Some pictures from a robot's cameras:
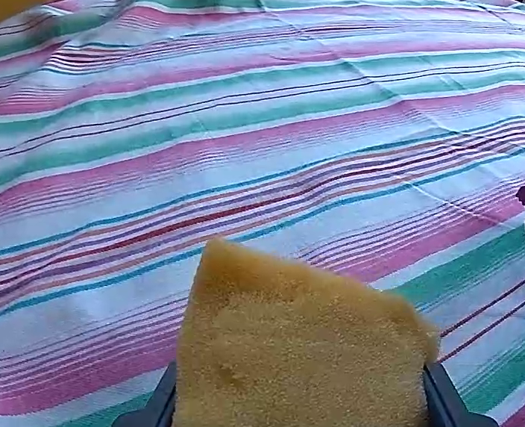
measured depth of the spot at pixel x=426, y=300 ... 15.9 cm
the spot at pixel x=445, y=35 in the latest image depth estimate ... 40.6 cm
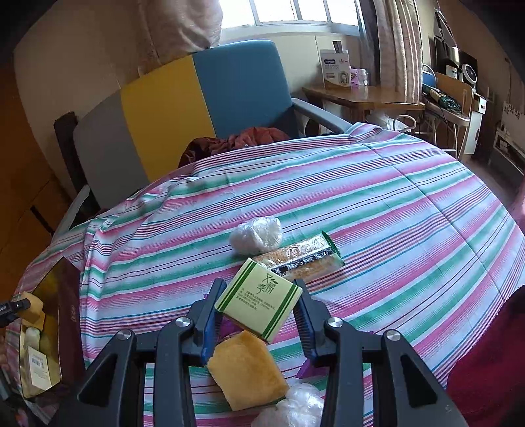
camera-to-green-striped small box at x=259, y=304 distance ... 8.5 cm
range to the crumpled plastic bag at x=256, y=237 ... 24.9 cm
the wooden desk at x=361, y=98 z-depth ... 65.5 cm
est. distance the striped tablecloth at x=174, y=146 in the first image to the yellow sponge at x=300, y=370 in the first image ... 15.0 cm
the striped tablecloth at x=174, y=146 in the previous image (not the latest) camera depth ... 22.1 cm
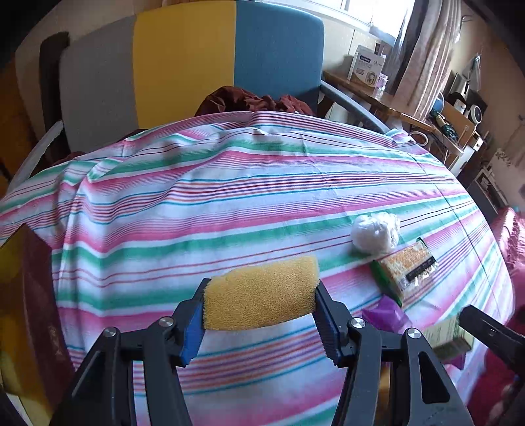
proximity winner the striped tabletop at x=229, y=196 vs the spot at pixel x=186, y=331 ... The spot at pixel x=186, y=331
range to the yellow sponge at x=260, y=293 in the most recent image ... 9.6 cm
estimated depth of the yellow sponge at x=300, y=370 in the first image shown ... 9.8 cm
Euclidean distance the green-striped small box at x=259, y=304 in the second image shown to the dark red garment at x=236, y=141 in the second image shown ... 51.9 cm
